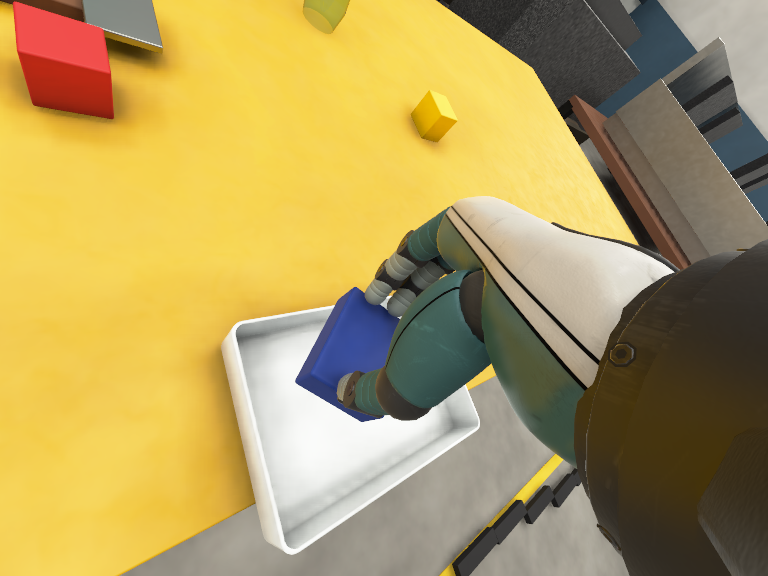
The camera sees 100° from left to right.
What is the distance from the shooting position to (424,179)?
22.16 inches

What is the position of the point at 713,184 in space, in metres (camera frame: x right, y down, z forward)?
(2.807, -0.882, 2.751)

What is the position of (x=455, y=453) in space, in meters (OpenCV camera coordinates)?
(0.294, 0.680, 1.327)

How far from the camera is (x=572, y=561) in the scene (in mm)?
1448

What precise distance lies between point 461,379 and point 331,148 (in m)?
0.435

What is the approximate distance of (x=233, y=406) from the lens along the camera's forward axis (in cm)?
26.0

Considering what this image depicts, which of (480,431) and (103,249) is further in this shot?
(480,431)

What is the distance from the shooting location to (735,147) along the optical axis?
482.4 centimetres

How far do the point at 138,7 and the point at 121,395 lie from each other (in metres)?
0.388

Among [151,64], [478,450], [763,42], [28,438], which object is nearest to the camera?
[28,438]

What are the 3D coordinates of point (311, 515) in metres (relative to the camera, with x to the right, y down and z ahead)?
(-0.057, 0.180, 0.255)

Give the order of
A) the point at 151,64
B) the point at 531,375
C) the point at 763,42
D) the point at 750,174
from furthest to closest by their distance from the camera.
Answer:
the point at 763,42 → the point at 750,174 → the point at 151,64 → the point at 531,375

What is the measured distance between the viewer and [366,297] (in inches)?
7.91

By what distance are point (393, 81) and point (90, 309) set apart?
63.9 centimetres

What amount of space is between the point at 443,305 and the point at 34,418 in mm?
265

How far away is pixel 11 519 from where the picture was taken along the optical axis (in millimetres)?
178

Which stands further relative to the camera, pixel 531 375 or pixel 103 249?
pixel 103 249

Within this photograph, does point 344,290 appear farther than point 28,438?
Yes

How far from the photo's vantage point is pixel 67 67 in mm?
249

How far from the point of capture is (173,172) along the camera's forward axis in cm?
31.1

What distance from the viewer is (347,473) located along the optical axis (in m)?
0.286

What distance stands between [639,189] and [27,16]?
4.017 m

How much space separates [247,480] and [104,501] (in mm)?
84
